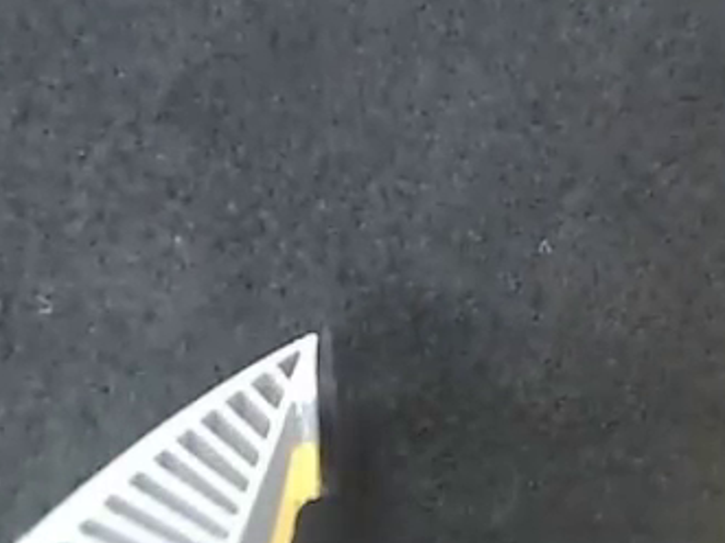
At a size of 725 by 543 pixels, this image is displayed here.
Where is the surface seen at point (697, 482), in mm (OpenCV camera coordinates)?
(47, 30, 143)

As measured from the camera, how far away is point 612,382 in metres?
0.142

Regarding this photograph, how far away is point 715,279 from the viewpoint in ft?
0.472

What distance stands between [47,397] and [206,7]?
0.191ft

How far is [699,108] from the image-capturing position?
145 mm

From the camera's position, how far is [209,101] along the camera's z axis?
0.140 meters

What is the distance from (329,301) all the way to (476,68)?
0.130ft

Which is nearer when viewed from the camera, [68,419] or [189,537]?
[189,537]

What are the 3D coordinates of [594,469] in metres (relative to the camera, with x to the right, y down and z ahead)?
(0.033, 0.028, 0.142)

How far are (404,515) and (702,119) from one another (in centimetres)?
7.2

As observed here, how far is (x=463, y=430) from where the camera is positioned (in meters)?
0.141

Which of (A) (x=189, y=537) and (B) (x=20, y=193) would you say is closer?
(A) (x=189, y=537)

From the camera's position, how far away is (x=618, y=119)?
0.473 feet

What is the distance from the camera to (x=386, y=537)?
13.9cm

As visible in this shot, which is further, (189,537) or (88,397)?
(88,397)

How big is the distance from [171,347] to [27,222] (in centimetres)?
2.6

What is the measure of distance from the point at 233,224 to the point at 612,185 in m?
0.055

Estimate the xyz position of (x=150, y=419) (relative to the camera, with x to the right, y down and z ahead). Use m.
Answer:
(-0.029, 0.020, 0.138)

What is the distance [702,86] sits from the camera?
14.5 centimetres

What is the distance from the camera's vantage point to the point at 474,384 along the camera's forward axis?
14.1cm
